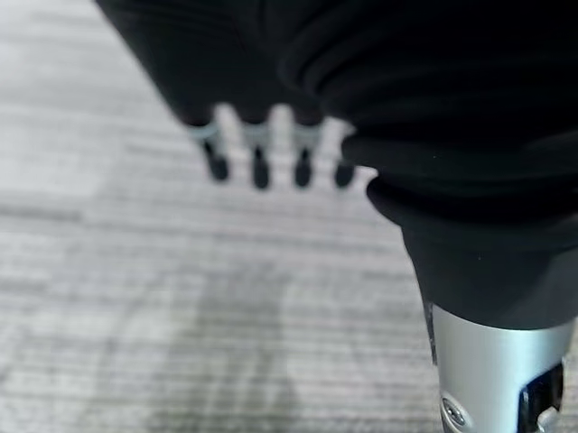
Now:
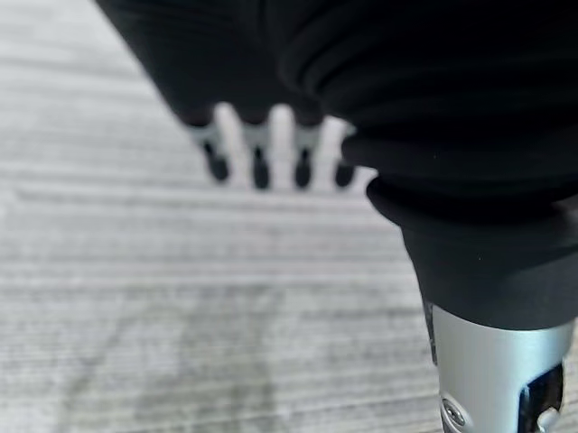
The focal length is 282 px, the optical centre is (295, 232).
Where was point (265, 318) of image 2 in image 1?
[331, 272]
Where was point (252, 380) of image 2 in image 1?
[320, 320]
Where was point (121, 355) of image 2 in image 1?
[215, 286]
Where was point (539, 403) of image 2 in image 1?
on the gripper
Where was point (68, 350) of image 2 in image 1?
[175, 277]
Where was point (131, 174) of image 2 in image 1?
hidden
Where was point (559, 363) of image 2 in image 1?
on the gripper
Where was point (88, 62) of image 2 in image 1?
hidden
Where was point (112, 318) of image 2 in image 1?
[207, 256]
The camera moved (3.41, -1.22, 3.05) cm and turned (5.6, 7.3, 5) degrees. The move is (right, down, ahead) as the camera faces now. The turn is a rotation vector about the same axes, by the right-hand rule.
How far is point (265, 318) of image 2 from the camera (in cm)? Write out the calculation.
In image 1: (331, 272)
Lens distortion: small
With the camera's turn undone = (331, 272) rotated by (-5.6, -7.3, -5) degrees = (300, 298)
Parallax in x = 300 - 265 = 35 px
Pixels from centre = 300 - 295 = 5 px
Depth = (focal length * move right - pixels from centre * move ahead) / parallax = (282 * 3.41 - 5 * 3.05) / 35 = (961.62 - 15.25) / 35 = 946.37 / 35 = 27.0 cm
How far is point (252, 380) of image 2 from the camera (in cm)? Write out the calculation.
In image 1: (320, 320)
Lens distortion: small
With the camera's turn undone = (320, 320) rotated by (-5.6, -7.3, -5) degrees = (293, 350)
Parallax in x = 293 - 252 = 41 px
Pixels from centre = 293 - 295 = -2 px
Depth = (focal length * move right - pixels from centre * move ahead) / parallax = (282 * 3.41 - (-2) * 3.05) / 41 = (961.62 - (-6.1)) / 41 = 967.72 / 41 = 23.6 cm
